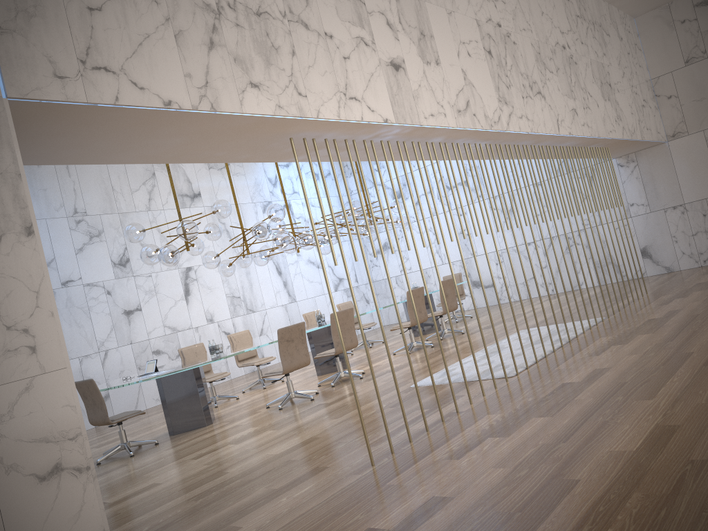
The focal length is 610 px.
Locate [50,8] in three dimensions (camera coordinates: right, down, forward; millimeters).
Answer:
(-1492, -1262, 3011)

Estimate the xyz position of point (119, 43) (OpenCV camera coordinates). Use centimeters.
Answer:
(-125, -118, 326)

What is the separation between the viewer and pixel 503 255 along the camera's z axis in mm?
14411

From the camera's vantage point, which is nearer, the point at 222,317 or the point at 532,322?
the point at 532,322

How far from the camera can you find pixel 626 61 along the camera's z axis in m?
10.8

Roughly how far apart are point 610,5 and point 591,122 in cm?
353

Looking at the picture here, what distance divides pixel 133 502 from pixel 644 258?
10870 millimetres

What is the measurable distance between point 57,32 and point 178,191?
401 inches

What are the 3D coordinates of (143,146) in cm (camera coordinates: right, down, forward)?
(-136, -77, 397)

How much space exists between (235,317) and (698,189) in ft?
31.6

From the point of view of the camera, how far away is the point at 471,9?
259 inches

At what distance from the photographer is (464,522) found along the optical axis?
3085mm

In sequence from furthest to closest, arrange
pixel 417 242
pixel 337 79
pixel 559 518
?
pixel 417 242 > pixel 337 79 > pixel 559 518

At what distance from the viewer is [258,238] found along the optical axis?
28.9ft

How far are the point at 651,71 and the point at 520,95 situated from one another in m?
6.44

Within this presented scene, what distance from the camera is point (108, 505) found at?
16.9ft

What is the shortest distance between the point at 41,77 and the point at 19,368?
137 centimetres

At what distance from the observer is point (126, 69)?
10.7 ft

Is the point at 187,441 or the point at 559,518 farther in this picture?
the point at 187,441

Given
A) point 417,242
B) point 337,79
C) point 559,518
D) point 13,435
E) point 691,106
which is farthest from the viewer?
point 417,242

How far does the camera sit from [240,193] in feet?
46.5

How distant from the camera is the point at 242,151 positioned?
472cm

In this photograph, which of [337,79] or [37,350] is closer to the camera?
[37,350]
